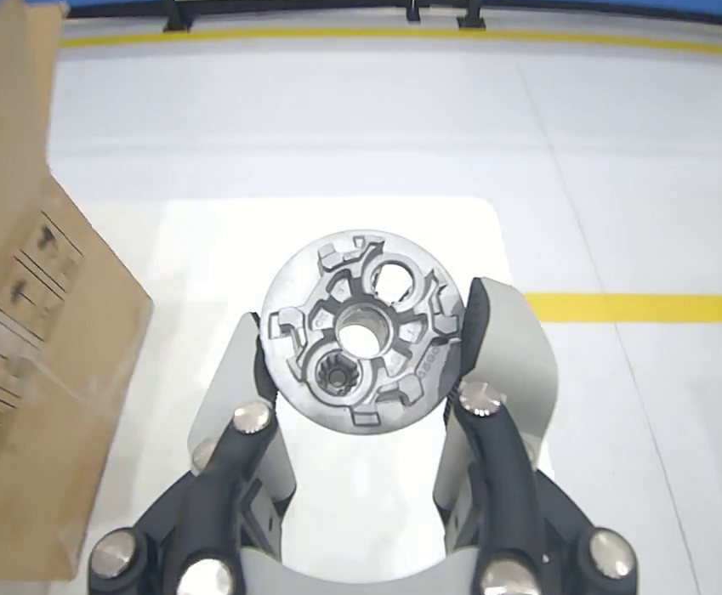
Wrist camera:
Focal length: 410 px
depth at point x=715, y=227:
1255 millimetres
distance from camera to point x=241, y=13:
2030 millimetres
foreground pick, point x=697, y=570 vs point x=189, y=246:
point x=189, y=246
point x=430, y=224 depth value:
425 millimetres
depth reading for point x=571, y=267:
1168 millimetres
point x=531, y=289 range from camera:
1126 millimetres
